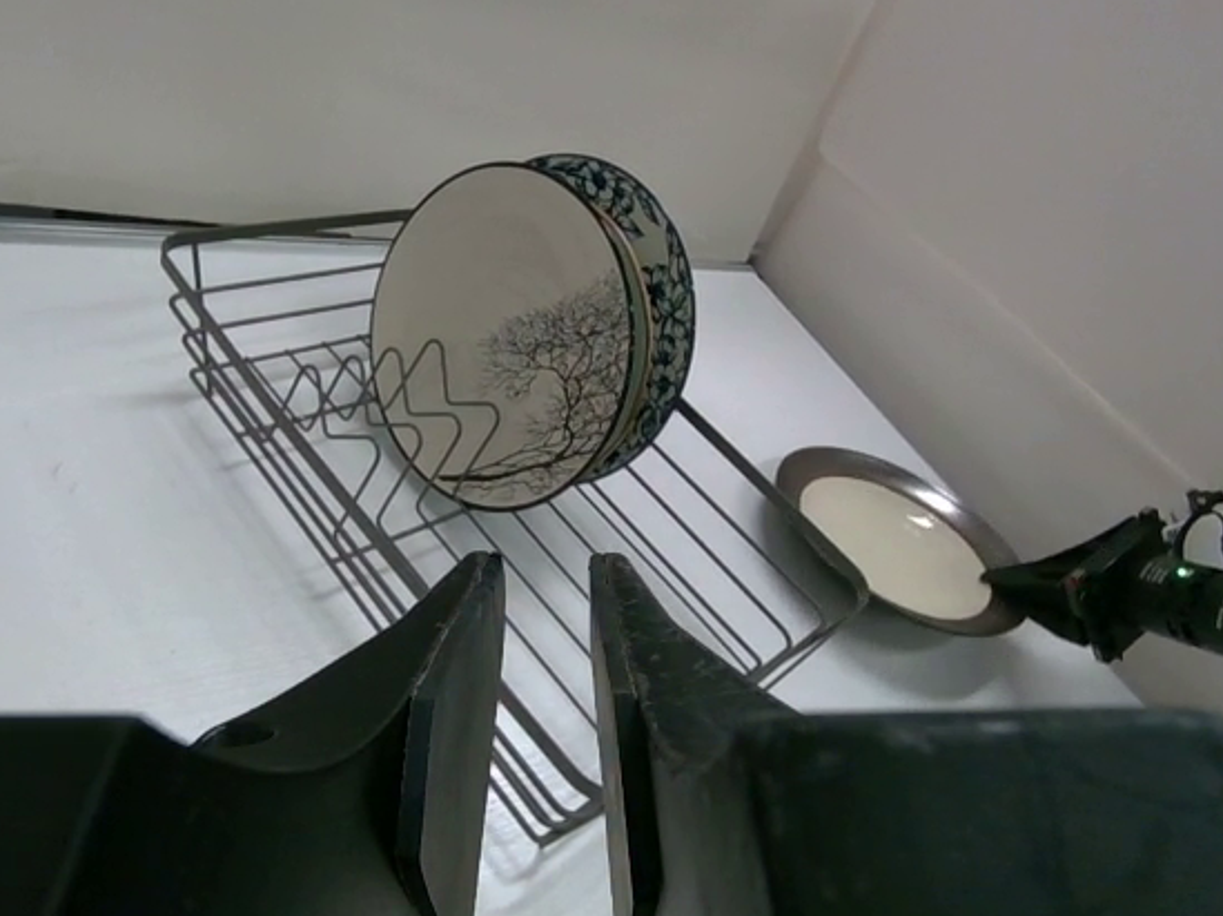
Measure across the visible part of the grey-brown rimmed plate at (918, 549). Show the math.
Real size ≈ 22.0 cm
Edge pixels: (795, 453), (1014, 625)
Apparent size = √((1014 − 795)² + (625 − 453)²) = 278 px
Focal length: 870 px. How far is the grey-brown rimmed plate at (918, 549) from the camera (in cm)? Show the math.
Depth = focal length × real size ÷ apparent size = 870 × 22.0 ÷ 278 = 68.8 cm
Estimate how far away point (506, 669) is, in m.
0.512
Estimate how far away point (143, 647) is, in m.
0.441
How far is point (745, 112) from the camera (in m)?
0.912
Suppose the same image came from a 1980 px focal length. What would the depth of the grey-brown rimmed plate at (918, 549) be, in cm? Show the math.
Depth = focal length × real size ÷ apparent size = 1980 × 22.0 ÷ 278 = 156.7 cm
